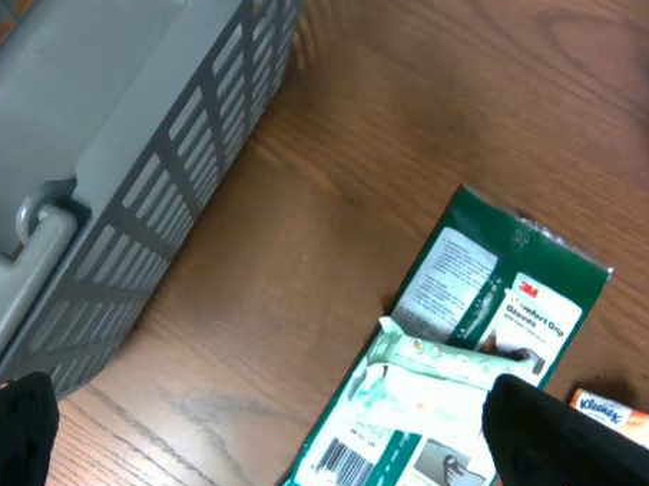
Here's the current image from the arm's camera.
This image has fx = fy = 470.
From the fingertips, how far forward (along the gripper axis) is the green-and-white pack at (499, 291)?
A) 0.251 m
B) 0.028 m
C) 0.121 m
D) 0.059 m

A) 0.251 m

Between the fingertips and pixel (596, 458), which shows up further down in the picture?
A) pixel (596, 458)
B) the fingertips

A) pixel (596, 458)

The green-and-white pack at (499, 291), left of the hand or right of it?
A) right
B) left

A) right

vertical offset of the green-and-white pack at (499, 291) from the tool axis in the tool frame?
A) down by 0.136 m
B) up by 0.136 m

A) down by 0.136 m

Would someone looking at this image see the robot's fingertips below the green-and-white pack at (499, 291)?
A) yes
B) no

A) yes

